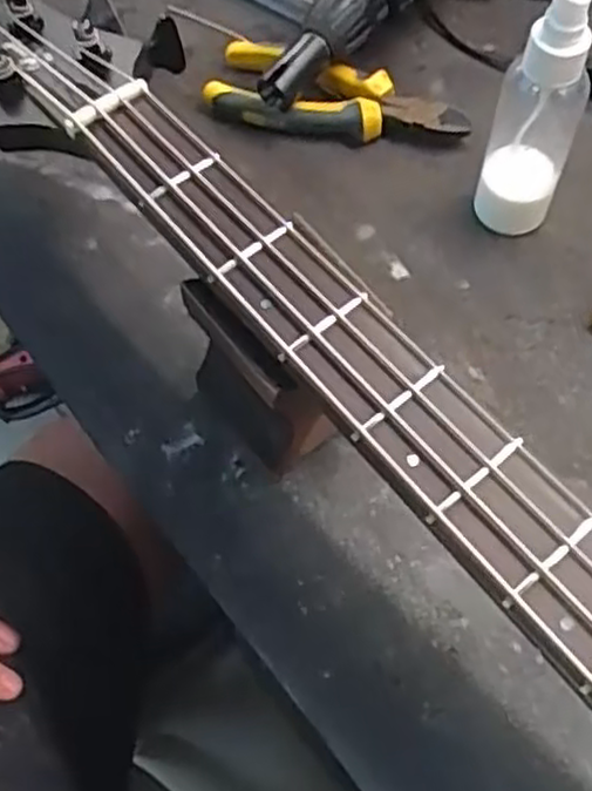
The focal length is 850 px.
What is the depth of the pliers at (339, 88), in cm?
49.4
